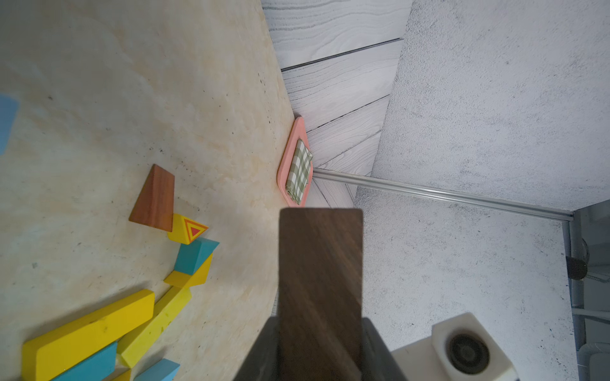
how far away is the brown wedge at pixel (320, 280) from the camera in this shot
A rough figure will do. Approx. 8 centimetres
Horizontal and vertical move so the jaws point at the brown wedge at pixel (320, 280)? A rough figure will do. 0 centimetres to the right, then 3 centimetres up
